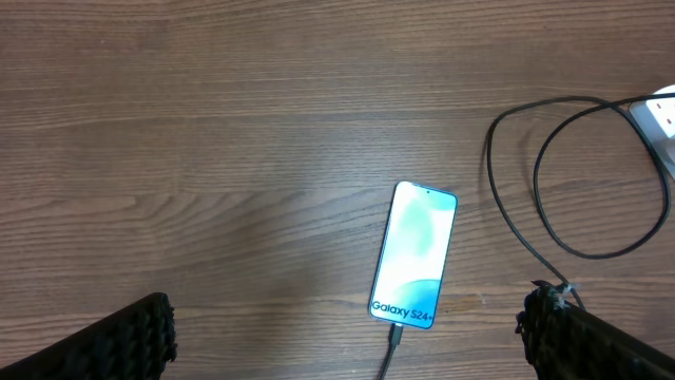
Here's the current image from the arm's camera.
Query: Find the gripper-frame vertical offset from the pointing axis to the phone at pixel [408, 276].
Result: Down 18.6 cm
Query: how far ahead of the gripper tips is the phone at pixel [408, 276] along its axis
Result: 23.6 cm
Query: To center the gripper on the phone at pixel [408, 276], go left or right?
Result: Right
